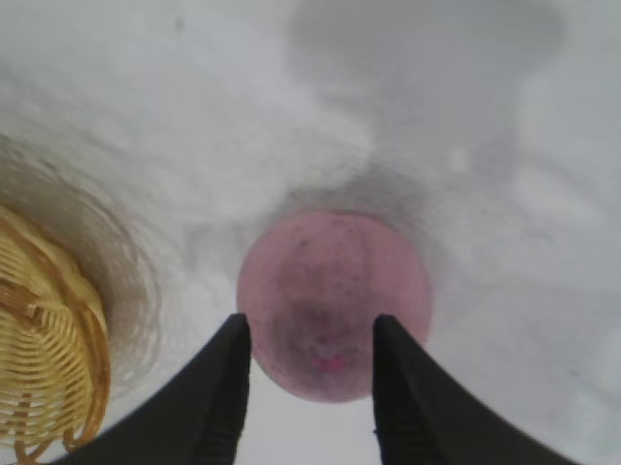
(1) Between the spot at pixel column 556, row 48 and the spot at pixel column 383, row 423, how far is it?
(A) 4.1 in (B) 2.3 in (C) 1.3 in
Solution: (A)
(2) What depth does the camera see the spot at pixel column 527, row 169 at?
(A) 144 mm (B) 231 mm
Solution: (A)
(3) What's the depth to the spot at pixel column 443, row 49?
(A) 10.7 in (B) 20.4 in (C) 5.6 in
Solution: (C)
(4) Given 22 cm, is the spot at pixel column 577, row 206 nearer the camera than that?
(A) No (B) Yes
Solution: (B)
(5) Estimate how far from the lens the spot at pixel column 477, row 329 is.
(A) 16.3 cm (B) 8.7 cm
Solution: (A)
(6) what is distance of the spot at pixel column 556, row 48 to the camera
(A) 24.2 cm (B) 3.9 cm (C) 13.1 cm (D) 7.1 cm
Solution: (C)
